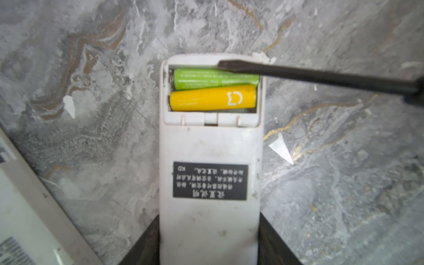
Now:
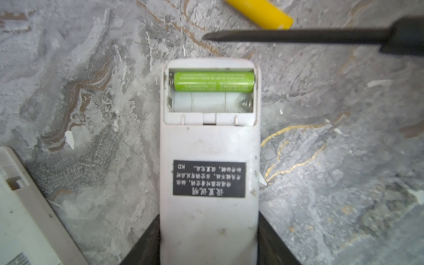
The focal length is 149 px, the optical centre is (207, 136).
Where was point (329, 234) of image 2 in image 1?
[348, 213]
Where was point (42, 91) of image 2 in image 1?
[32, 44]
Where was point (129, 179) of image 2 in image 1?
[143, 155]
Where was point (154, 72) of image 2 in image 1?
[178, 32]
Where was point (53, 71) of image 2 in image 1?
[47, 19]
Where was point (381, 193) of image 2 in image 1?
[399, 173]
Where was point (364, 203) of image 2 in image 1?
[383, 183]
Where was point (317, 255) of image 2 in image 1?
[334, 233]
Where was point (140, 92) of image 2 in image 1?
[161, 54]
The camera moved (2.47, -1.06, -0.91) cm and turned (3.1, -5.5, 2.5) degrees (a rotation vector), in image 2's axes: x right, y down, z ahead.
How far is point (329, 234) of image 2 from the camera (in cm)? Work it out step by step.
Same point in image 1: (348, 213)
Lens distortion: small, but non-square pixels can throw off triangulation
Depth ≈ 9.2 cm
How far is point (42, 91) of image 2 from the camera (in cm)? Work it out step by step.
Same point in image 1: (32, 44)
Lens distortion: small, but non-square pixels can throw off triangulation
Depth ≈ 10.8 cm
